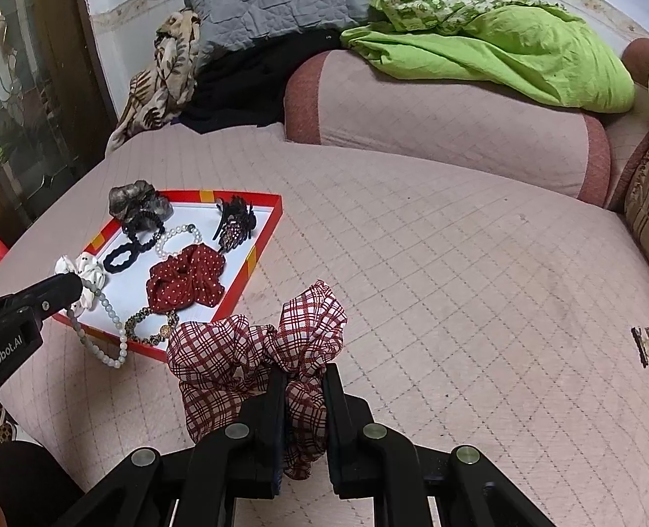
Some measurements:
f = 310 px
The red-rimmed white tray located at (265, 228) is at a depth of 37.4 cm.
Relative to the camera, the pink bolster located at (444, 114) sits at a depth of 54.4 cm.
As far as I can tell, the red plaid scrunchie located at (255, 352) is 11.1 cm from the camera.
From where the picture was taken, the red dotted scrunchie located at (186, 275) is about 30.3 cm away.
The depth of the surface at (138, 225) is 38.4 cm.
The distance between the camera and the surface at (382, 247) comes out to 38.2 cm.
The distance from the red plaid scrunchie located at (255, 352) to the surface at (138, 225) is 37.8 cm.
